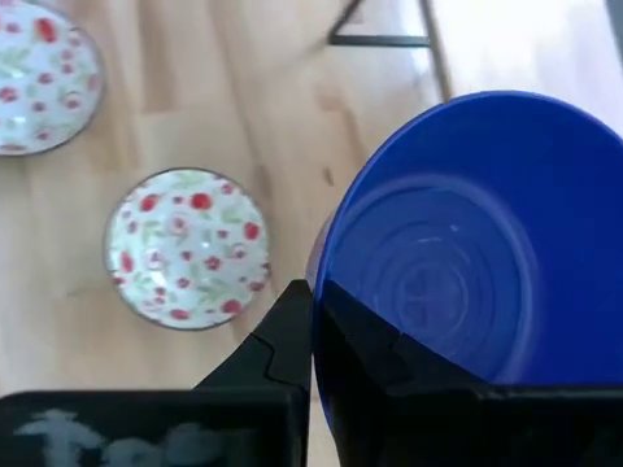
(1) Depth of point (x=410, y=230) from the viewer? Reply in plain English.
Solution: I'd say 0.146m.
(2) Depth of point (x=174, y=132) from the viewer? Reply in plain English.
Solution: I'd say 0.368m.
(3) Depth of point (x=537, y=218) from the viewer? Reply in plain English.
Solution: I'd say 0.151m.
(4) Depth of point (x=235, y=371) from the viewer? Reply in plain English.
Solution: I'd say 0.061m.
